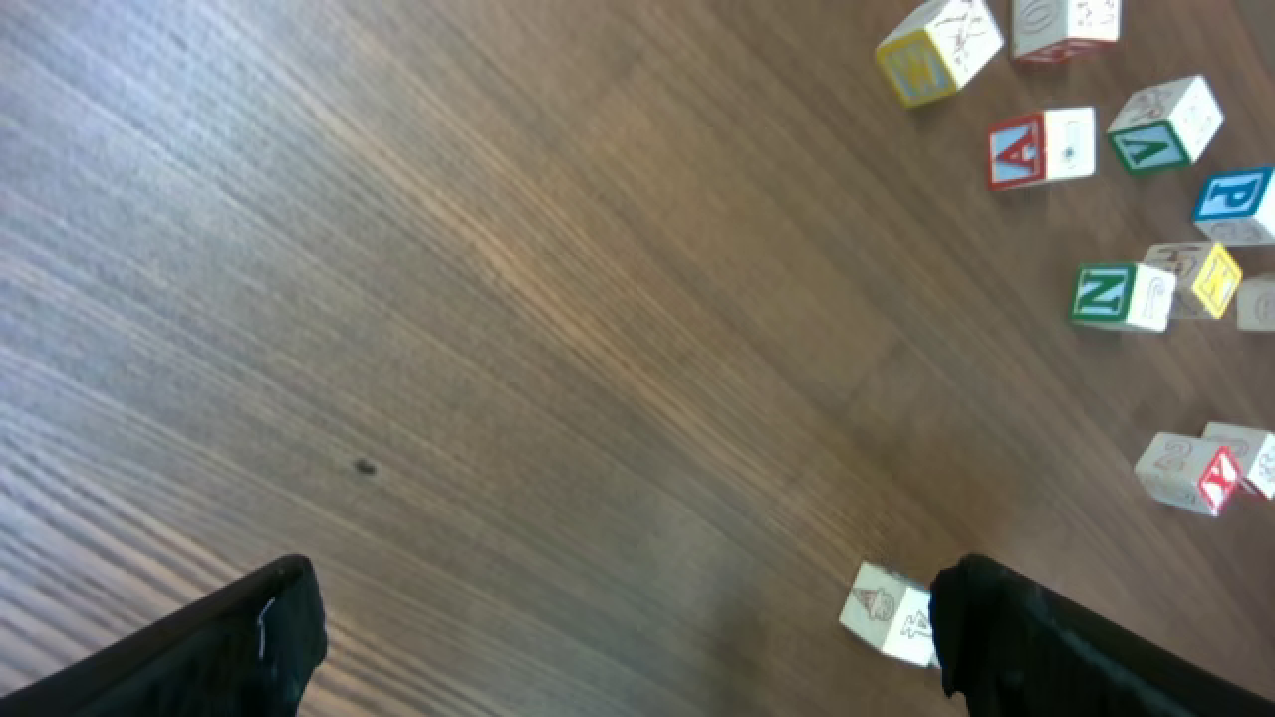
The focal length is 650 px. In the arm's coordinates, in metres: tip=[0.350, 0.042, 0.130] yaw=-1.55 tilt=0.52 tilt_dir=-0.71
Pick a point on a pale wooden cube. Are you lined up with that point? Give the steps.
Pale wooden cube: at (1060, 32)
Going straight down, the gripper lands at: (489, 424)
Gap right in the image ~ 0.238 m
Gap up in the image ~ 0.162 m
Image right, in the arm's axes = (cos(yaw), sin(yaw)) = (cos(-1.55), sin(-1.55)) = (0.021, -1.000)
Image up, in the arm's axes = (-sin(yaw), cos(yaw)) = (1.000, 0.021)
Move = gap right * image right + gap up * image up = 0.238 * (0.021, -1.000) + 0.162 * (1.000, 0.021) = (0.167, -0.235) m
New position = tip + move = (0.350, 0.042) + (0.167, -0.235) = (0.517, -0.193) m
Distance to move = sqrt(0.167**2 + (-0.235)**2) = 0.288 m
Lined up (within 0.02 m)? 0.288 >= 0.02, so no
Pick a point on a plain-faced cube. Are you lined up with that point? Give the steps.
Plain-faced cube: at (1188, 469)
Going straight down, the gripper lands at: (489, 424)
Gap right in the image ~ 0.363 m
Gap up in the image ~ -0.041 m
Image right, in the arm's axes = (cos(yaw), sin(yaw)) = (cos(-1.55), sin(-1.55)) = (0.021, -1.000)
Image up, in the arm's axes = (-sin(yaw), cos(yaw)) = (1.000, 0.021)
Move = gap right * image right + gap up * image up = 0.363 * (0.021, -1.000) + (-0.041) * (1.000, 0.021) = (-0.033, -0.364) m
New position = tip + move = (0.350, 0.042) + (-0.033, -0.364) = (0.317, -0.322) m
Distance to move = sqrt((-0.033)**2 + (-0.364)**2) = 0.365 m
Lined up (within 0.02 m)? 0.365 >= 0.02, so no
